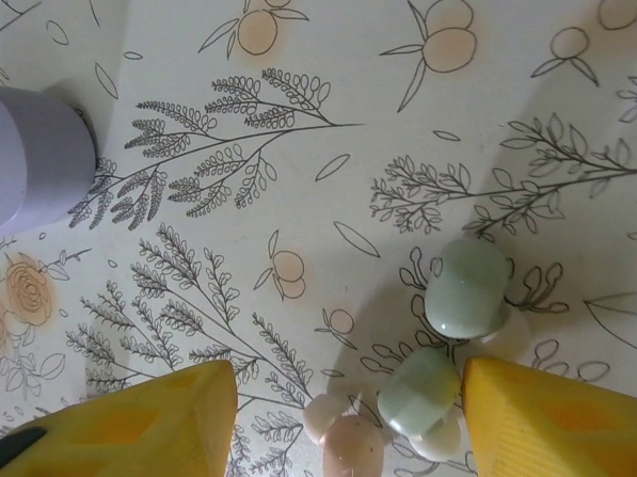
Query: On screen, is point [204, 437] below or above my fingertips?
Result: below
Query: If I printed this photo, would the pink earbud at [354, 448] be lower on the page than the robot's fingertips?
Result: yep
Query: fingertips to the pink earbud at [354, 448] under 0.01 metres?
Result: nope
